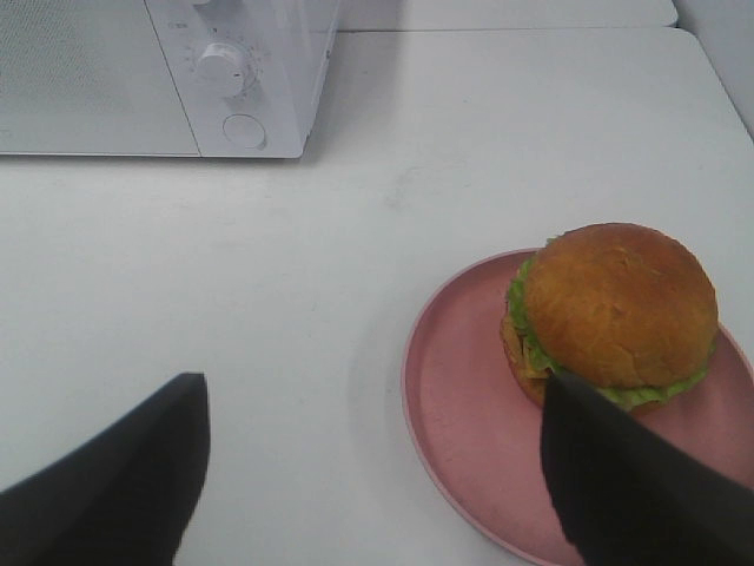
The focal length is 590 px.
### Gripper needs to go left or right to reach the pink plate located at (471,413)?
right

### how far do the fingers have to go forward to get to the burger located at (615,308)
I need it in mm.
about 169 millimeters

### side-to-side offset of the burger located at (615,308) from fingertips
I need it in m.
0.125 meters to the right

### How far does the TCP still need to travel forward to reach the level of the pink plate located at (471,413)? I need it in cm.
about 21.1 centimeters

